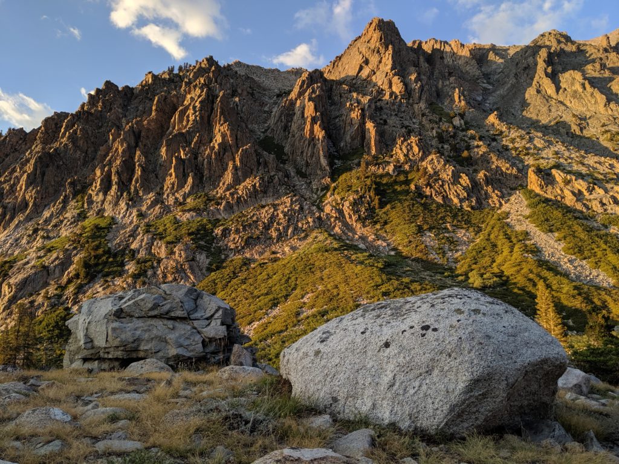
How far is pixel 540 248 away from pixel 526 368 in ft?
196

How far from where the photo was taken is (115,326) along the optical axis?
56.6ft

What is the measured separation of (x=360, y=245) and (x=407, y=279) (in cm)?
2127

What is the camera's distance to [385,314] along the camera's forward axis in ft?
30.3

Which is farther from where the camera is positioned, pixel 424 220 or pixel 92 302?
pixel 424 220

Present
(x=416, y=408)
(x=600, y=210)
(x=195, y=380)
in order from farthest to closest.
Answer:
(x=600, y=210)
(x=195, y=380)
(x=416, y=408)

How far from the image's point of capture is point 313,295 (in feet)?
144

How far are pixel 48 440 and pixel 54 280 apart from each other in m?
70.5

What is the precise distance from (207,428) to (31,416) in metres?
3.88

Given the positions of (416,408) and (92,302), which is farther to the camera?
(92,302)

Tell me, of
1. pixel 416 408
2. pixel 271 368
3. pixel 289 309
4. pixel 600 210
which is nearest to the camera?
pixel 416 408

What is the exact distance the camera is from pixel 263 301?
45.9m

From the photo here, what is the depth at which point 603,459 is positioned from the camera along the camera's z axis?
5.50 meters

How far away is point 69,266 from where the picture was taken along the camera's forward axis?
6378cm

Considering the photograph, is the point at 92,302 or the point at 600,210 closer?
the point at 92,302

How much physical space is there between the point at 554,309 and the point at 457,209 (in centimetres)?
4076

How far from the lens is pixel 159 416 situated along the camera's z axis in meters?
7.18

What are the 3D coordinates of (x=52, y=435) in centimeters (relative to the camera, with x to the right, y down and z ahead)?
(-474, 376, 605)

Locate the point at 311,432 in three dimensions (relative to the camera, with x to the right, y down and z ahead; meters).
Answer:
(0.03, 3.98, 6.48)

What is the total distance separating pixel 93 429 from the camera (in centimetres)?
635

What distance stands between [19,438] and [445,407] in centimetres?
811

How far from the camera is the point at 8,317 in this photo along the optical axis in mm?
54219

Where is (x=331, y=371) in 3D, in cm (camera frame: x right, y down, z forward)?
(56, 357, 838)
